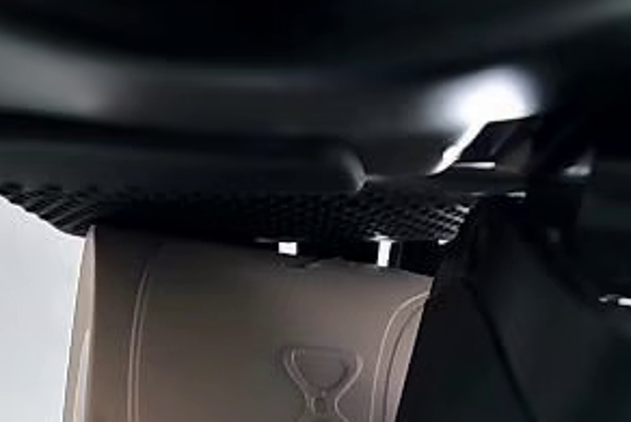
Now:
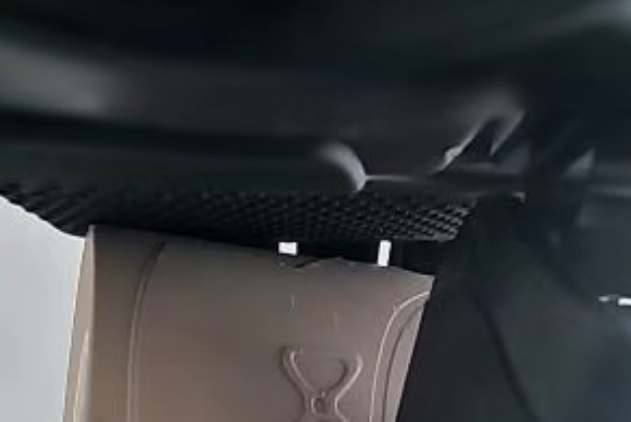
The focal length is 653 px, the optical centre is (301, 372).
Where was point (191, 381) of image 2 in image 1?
moved
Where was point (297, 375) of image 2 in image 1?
moved
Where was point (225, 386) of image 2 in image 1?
moved
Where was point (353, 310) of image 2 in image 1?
moved
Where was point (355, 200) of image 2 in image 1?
on the gripper
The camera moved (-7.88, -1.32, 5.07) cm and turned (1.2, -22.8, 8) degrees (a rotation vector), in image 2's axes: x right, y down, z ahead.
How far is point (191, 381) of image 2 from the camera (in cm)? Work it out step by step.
Same point in image 1: it moved, so can't triangulate
Estimated depth ≈ 8.4 cm
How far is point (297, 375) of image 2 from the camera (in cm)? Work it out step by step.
Same point in image 1: it moved, so can't triangulate
Estimated depth ≈ 8.6 cm
